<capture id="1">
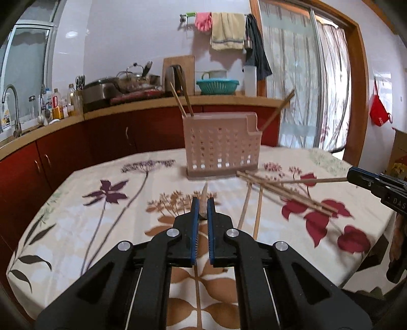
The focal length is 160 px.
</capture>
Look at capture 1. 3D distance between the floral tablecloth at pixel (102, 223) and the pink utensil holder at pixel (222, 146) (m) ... 0.287
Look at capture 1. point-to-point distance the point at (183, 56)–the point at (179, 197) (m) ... 1.152
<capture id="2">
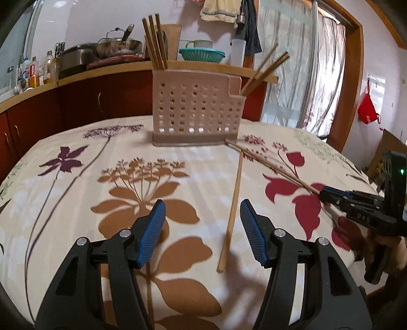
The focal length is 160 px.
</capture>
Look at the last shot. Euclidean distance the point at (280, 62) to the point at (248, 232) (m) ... 0.296
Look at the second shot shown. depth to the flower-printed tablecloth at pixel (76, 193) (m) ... 0.162
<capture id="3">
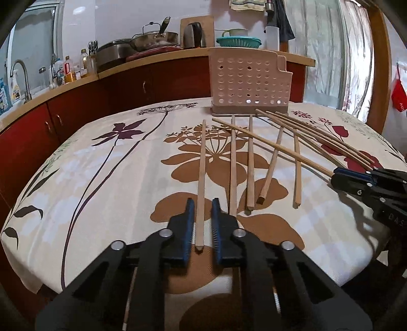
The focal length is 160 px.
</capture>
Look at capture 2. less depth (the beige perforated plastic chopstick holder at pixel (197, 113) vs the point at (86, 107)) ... beige perforated plastic chopstick holder at pixel (197, 113)
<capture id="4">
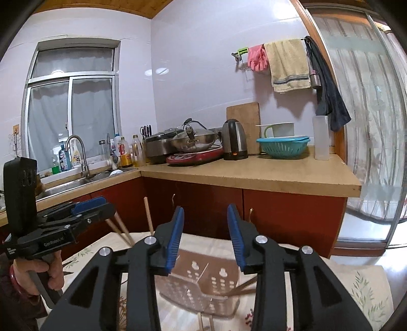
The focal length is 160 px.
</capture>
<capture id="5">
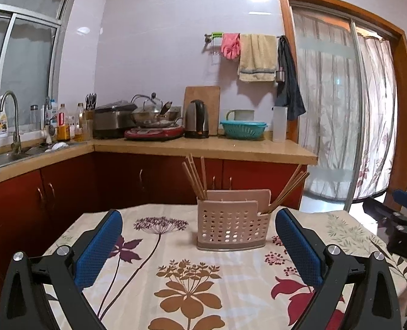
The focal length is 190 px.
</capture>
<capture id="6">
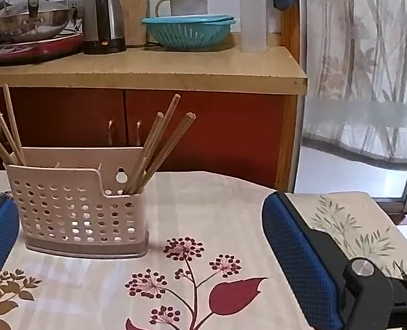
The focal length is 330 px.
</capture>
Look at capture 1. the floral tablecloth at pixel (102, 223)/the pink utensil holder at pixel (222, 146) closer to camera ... floral tablecloth
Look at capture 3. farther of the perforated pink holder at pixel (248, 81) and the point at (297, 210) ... perforated pink holder at pixel (248, 81)
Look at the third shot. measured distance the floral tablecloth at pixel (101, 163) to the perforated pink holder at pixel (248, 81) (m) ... 0.294
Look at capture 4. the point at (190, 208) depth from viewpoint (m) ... 0.739
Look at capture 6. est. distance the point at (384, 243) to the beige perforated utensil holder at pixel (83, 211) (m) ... 0.445
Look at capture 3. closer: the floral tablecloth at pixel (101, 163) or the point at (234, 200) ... point at (234, 200)
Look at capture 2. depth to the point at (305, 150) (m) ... 0.358
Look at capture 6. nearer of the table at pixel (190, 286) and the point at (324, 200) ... table at pixel (190, 286)
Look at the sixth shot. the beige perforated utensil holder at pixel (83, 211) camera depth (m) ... 0.398
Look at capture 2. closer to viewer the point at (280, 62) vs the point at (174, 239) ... point at (174, 239)
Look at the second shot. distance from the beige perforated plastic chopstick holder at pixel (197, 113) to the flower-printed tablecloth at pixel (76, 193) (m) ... 0.237
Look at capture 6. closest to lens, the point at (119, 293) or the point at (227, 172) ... point at (119, 293)
